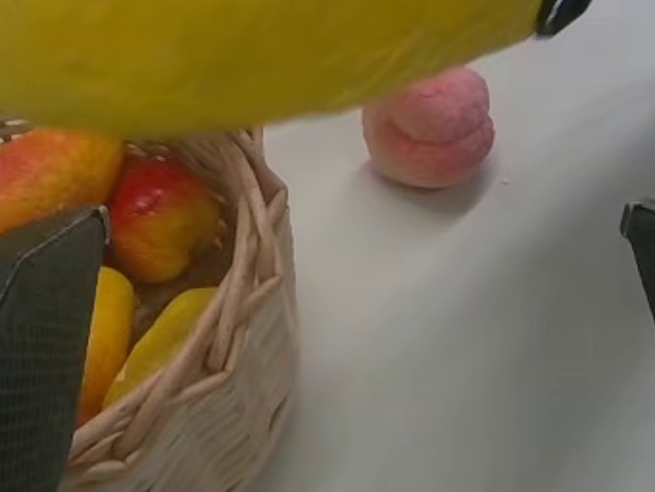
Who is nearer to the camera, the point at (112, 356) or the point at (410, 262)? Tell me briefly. Looks like the point at (112, 356).
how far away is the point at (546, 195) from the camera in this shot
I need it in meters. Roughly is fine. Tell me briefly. 0.36 m from the camera.
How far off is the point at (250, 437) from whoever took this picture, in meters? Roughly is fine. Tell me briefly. Depth: 0.24 m.
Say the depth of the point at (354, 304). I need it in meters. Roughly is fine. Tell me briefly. 0.32 m.
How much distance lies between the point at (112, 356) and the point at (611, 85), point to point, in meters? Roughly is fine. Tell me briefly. My estimate is 0.29 m.
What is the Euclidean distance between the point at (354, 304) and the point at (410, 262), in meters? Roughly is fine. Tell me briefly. Just about 0.03 m.
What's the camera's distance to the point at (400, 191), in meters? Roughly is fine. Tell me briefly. I'd say 0.36 m.
